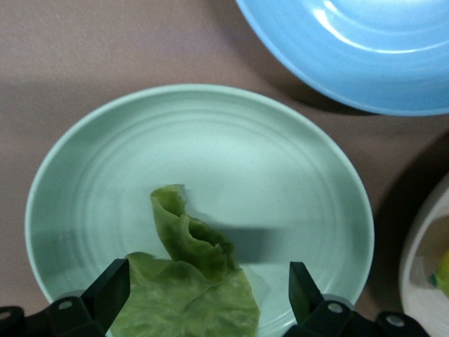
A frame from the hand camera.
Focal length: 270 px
**Question:** Which side of the fingers is the blue plate at column 374, row 55 on, and how far over? I need it in millimetres. Use a full sentence.
**Answer:** Relative to the jaws, the side-to-side position of the blue plate at column 374, row 55 is 85 mm to the right.

**Question:** How far is the blue plate at column 374, row 55 from where the picture was taken? I need it in millimetres. Use a full sentence.
**Answer:** In camera coordinates, the blue plate at column 374, row 55 has a depth of 135 mm.

**Question:** In the camera on the hand, the blue plate at column 374, row 55 is how much up or down from the gripper center line? I need it in millimetres. Use a full sentence.
**Answer:** The vertical component of the blue plate at column 374, row 55's offset from the gripper axis, in the wrist image, is 122 mm up.

